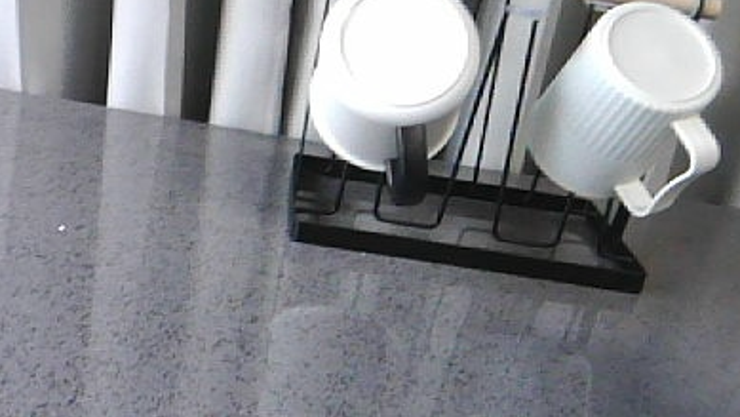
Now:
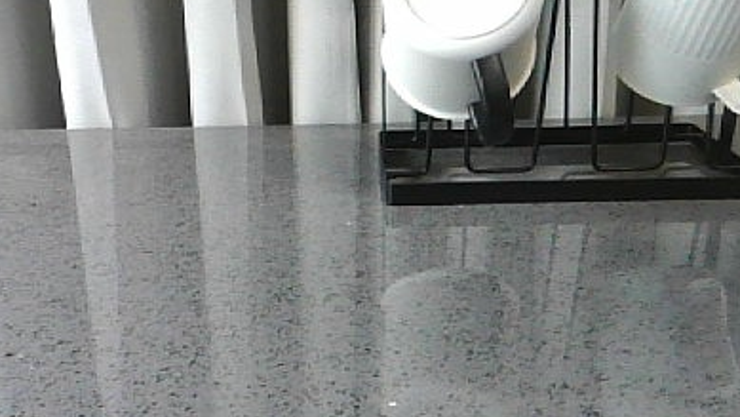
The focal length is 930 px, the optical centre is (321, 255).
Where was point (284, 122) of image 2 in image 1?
[201, 119]
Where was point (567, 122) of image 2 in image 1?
[476, 179]
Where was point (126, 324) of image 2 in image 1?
[8, 343]
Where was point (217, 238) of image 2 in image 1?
[115, 252]
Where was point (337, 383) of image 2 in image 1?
out of view
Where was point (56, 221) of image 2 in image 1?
out of view
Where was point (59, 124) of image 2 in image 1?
out of view
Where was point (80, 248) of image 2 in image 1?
out of view
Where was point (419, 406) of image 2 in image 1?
out of view
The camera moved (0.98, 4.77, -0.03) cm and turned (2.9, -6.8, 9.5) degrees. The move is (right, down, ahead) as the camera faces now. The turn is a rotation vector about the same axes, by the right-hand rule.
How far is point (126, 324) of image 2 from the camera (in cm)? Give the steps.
Same point in image 1: (8, 343)
Lens distortion: small
With the camera's turn undone = (8, 343) rotated by (-2.9, 6.8, -9.5) degrees = (146, 428)
Parallax in y = 428 - 324 = 104 px
Pixels from centre = 428 - 255 = 173 px
Depth = (focal length · move down - pixels from centre · move ahead) / parallax = (930 · 4.77 - 173 · (-0.03)) / 104 = (4436.1 - (-5.19)) / 104 = 4441.29 / 104 = 42.7 cm
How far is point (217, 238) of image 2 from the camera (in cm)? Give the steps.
Same point in image 1: (115, 252)
Lens distortion: small
With the camera's turn undone = (115, 252) rotated by (-2.9, 6.8, -9.5) degrees = (234, 323)
Parallax in y = 323 - 238 = 85 px
Pixels from centre = 323 - 255 = 68 px
Depth = (focal length · move down - pixels from centre · move ahead) / parallax = (930 · 4.77 - 68 · (-0.03)) / 85 = (4436.1 - (-2.04)) / 85 = 4438.14 / 85 = 52.2 cm
